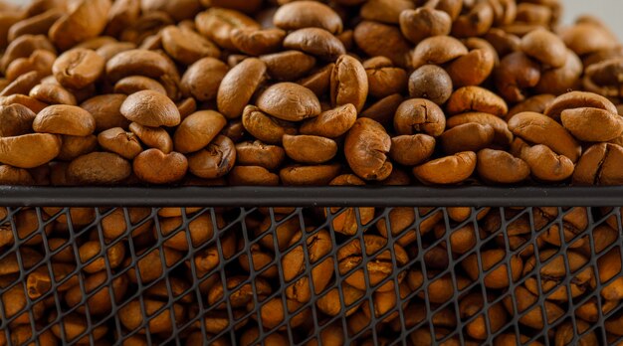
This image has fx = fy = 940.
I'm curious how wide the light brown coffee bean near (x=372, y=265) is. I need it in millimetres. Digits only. 8
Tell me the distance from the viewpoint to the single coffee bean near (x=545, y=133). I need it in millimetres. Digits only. 142
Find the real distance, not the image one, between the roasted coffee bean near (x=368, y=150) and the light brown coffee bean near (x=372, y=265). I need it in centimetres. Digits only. 1.7
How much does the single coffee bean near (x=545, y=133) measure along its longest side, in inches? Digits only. 0.5
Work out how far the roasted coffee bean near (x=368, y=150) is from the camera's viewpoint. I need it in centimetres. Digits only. 14.0
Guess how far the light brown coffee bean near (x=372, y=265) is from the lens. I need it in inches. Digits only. 5.6
